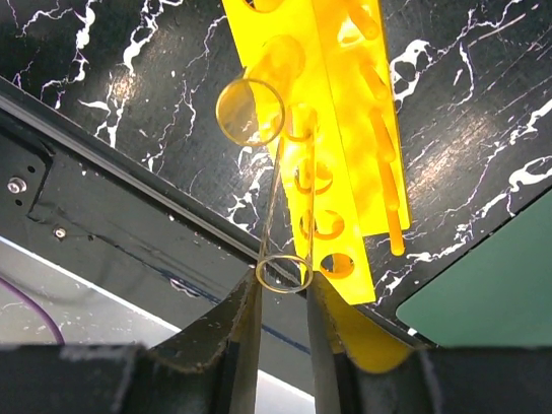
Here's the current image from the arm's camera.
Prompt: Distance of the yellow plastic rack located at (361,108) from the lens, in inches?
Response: 10.3 in, roughly.

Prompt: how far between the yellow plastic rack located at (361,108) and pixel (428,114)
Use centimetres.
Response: About 5.8 cm.

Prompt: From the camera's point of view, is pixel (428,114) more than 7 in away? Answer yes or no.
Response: yes

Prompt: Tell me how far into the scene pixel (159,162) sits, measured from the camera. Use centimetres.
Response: 32.6 cm or so.

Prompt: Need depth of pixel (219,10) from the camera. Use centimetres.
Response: Roughly 26.5 cm.

